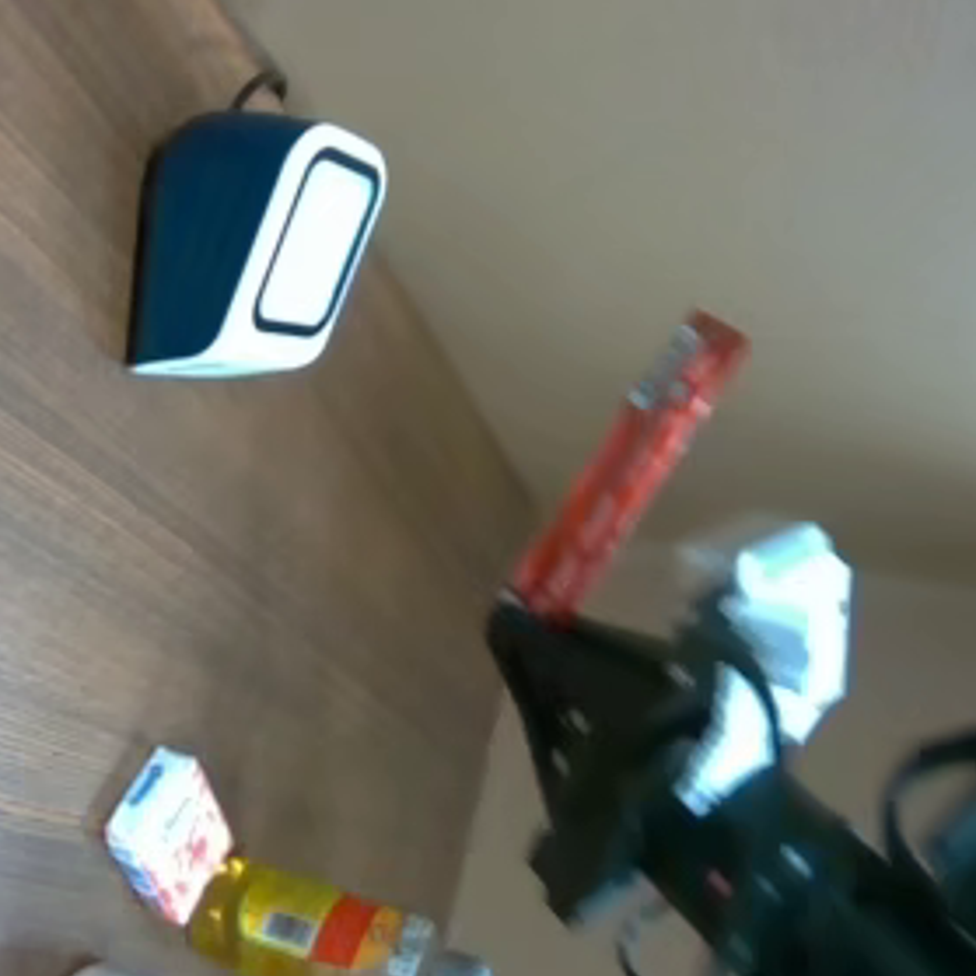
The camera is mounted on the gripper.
Query: Does the white barcode scanner measure less than 2 inches in width? True or false?
Result: False.
Query: To drag the yellow bottle across to the white barcode scanner, does it go up or down in the image?
Result: Up.
Query: Please say which way the white barcode scanner must be moved horizontally for it to be centred in this photo.
Result: Right.
Query: Horizontally speaking, does the yellow bottle need to move left or right to be in the middle of the image?
Result: Right.
